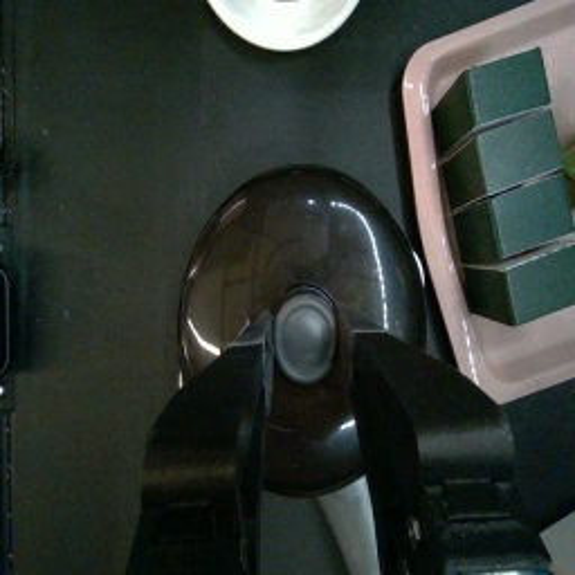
how about the spot at <57, 468>, is it farther than 30 cm from the camera
Reply YES or NO.
Answer:
NO
Give the depth of the spot at <81, 524> relative to the camera. Give it in cm. Tell me briefly.
Answer:
Its depth is about 18.9 cm.
What's the z-distance of the spot at <113, 347> from the camera? Give it in cm. Tell me briefly.
Answer:
Depth: 19.4 cm.
